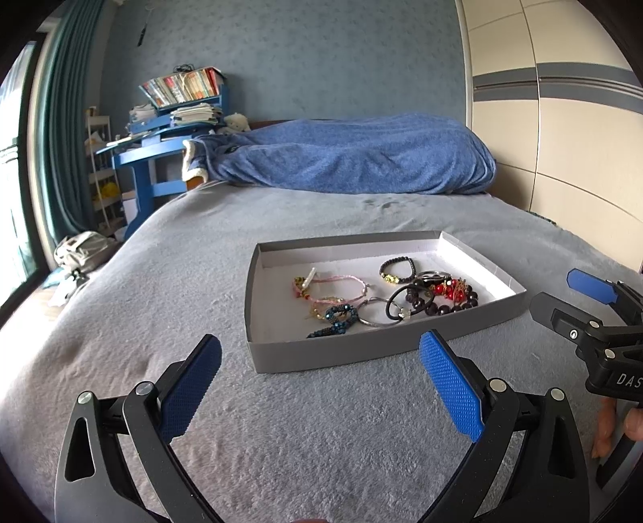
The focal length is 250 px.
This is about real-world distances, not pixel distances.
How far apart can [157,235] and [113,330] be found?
296 mm

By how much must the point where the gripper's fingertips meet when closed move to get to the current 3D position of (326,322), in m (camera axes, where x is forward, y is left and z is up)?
(0.101, -0.004, -0.019)

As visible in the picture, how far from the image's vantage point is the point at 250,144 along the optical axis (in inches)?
42.35

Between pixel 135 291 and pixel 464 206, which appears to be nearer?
pixel 135 291

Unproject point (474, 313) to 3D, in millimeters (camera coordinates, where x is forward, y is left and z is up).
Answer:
(191, -137, -43)

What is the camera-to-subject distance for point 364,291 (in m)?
0.264

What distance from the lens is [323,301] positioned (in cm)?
25.0

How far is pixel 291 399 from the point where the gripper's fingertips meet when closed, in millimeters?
69

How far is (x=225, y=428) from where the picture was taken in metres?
0.131

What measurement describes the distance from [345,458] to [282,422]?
0.159 ft

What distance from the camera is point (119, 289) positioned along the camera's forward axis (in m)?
0.256

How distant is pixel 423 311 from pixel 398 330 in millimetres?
82

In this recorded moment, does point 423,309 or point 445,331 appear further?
point 423,309

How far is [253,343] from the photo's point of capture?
15.8cm

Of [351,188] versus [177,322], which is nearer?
[177,322]

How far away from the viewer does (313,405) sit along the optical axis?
153 mm

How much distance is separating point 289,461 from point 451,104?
2.266 meters

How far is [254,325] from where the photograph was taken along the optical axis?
0.204m

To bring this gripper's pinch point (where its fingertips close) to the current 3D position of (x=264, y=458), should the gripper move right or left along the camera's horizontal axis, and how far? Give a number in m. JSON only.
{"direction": "left", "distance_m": 0.035}

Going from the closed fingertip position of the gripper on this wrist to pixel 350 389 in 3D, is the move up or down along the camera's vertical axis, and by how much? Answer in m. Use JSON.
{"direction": "down", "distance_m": 0.055}

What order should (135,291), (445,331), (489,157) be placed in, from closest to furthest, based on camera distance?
(445,331) < (135,291) < (489,157)

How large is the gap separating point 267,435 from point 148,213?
6.299 feet

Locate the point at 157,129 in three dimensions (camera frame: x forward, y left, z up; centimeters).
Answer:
(123.1, 112.9, 93.8)

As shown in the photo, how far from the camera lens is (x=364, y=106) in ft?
4.911

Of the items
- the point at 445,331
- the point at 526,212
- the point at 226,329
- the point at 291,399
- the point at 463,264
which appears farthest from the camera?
the point at 526,212

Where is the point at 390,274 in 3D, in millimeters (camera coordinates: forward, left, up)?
(298, -84, -11)

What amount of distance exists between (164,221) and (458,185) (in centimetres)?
104.1
